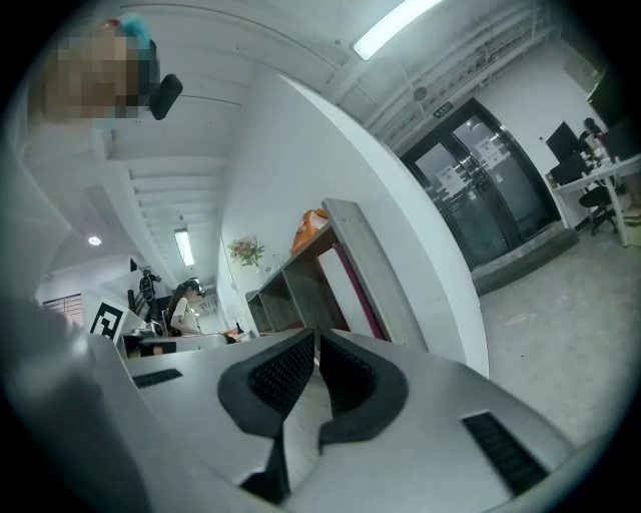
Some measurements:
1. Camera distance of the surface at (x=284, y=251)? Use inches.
approximately 27 inches
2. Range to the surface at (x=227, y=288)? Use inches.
approximately 90 inches
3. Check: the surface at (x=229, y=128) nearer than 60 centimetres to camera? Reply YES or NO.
NO
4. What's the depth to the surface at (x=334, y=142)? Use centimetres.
approximately 40 centimetres
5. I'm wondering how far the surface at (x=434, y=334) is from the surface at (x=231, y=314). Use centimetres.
approximately 197 centimetres
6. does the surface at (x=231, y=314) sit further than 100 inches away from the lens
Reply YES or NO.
NO
